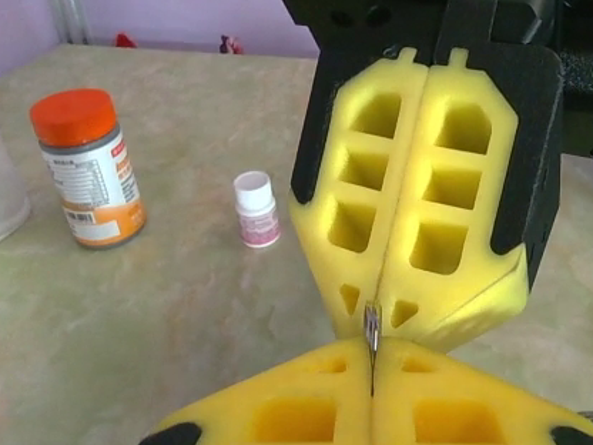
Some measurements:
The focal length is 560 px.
If you covered the right half of this photo with your hand, would most of the orange-capped bottle at pixel (86, 170) still be visible?
yes
The orange-capped bottle at pixel (86, 170) should sit in the middle of the final image. Adding canvas is not allowed, only trimming: which side, left or right?
right
